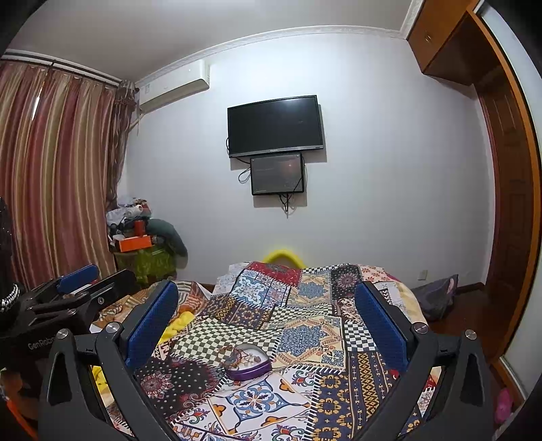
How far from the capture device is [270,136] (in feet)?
4.812

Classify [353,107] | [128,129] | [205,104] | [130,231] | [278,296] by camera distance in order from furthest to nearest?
1. [128,129]
2. [205,104]
3. [130,231]
4. [353,107]
5. [278,296]

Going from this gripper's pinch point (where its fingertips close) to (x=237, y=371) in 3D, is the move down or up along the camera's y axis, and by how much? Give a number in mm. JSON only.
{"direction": "down", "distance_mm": 263}

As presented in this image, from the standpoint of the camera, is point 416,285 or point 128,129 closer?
point 416,285

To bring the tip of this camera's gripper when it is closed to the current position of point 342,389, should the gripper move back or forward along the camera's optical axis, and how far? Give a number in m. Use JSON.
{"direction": "forward", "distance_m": 0.142}

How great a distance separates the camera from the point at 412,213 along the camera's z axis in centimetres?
132.4

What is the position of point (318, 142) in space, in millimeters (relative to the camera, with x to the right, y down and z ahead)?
(394, -582, 1389)

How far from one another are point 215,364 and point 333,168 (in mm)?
1426

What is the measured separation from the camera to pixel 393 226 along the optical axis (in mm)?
1381

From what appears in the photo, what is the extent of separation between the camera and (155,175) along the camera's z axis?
185.1cm

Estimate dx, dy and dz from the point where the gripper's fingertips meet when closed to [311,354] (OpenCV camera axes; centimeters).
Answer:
(10.3, 24.7, 25.7)

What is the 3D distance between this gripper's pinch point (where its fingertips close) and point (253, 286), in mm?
693

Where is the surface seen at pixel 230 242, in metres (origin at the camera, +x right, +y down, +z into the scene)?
(-0.271, 0.151, 1.727)

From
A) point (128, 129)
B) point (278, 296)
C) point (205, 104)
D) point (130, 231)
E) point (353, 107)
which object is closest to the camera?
point (278, 296)

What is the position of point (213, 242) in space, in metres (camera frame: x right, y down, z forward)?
(-0.433, 0.153, 1.769)

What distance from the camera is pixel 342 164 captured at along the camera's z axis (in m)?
1.429

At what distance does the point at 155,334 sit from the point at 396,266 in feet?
5.752

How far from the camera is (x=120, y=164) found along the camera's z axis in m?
1.842

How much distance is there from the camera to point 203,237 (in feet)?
5.868

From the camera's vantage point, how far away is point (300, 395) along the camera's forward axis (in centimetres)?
26.8

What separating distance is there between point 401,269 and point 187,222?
74.44 inches

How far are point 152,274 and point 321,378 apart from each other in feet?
5.288

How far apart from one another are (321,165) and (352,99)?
2.025 ft

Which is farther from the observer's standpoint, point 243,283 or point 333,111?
point 333,111

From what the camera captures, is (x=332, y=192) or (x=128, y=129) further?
(x=128, y=129)

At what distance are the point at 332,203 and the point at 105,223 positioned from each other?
1.971 m

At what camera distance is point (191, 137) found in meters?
1.709
